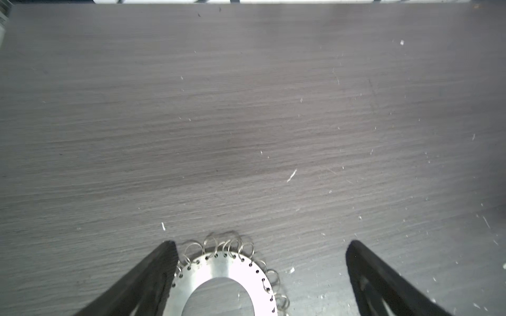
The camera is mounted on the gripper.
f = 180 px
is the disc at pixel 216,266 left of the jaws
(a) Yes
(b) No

a

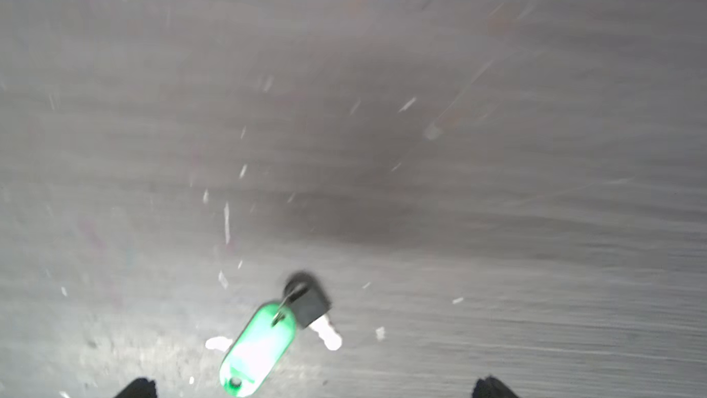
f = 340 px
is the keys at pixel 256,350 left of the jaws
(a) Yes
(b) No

a

